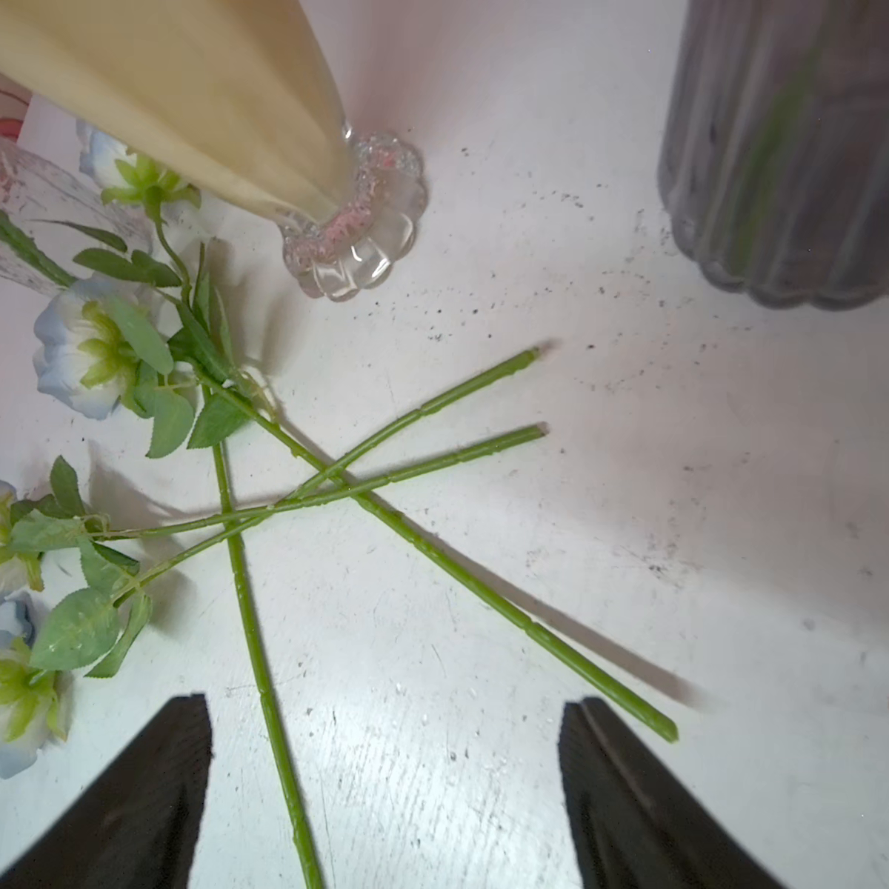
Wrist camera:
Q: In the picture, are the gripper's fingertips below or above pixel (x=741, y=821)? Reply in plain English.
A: The gripper's fingertips appear above pixel (x=741, y=821) in the picture.
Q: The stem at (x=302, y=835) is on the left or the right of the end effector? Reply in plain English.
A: To center on the stem at (x=302, y=835), the arm must translate left.
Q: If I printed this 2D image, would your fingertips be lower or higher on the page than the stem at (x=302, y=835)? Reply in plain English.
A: In the 2D image, the fingertips appear higher than the stem at (x=302, y=835).
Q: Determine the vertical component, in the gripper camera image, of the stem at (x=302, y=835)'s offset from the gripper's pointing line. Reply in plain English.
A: Aligning the fingers with the stem at (x=302, y=835), as seen in the wrist camera, takes a vertical move of 17.1 cm down.
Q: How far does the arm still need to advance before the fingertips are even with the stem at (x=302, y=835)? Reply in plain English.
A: Counting only the direction the gripper points, the stem at (x=302, y=835) is ahead of the jaw tips by 7.0 cm.
